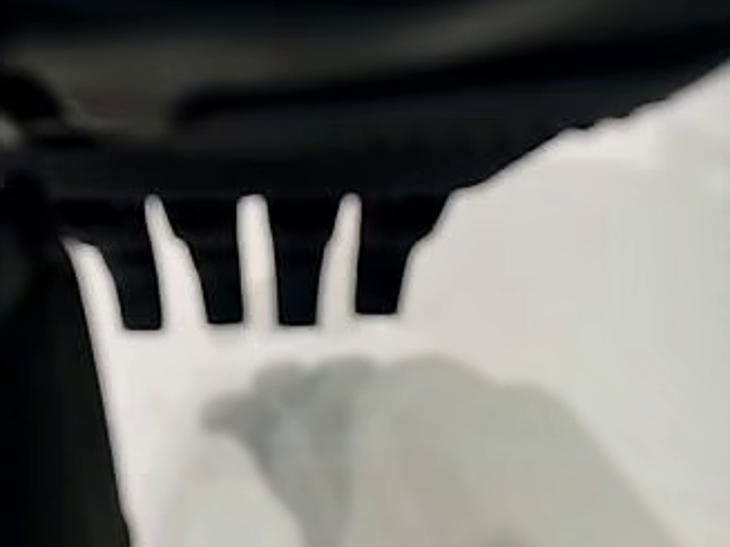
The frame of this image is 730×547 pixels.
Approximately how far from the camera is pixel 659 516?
0.188 m

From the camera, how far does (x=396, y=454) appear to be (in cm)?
21.0

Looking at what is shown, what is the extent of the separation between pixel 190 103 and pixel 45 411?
3.9 centimetres

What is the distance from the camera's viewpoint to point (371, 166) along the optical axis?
0.251 ft

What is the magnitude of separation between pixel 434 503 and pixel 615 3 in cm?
17.0

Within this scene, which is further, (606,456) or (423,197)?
(606,456)

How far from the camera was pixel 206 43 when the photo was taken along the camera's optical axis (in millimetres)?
54

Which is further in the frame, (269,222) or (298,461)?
(298,461)

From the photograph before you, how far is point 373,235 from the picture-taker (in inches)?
4.72

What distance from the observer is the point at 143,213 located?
0.347 ft

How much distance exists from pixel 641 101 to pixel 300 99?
32mm

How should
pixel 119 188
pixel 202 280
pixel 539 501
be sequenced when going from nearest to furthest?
1. pixel 119 188
2. pixel 202 280
3. pixel 539 501

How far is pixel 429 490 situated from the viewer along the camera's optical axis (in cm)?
20.4

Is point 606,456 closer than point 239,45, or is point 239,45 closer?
point 239,45

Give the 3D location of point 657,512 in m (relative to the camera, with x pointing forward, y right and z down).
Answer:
(0.189, 0.079, 0.065)

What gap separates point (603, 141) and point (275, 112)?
0.189 metres

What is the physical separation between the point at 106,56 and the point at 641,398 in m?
0.185

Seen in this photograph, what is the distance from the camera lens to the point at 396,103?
0.207 ft

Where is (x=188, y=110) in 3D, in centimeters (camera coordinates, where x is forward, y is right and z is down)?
(6.2, -1.6, -1.5)

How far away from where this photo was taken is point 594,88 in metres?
0.065

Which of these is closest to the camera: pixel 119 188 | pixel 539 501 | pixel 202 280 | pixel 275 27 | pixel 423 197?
pixel 275 27

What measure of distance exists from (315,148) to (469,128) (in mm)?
15

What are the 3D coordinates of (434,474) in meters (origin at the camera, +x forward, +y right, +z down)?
(0.205, 0.021, 0.062)
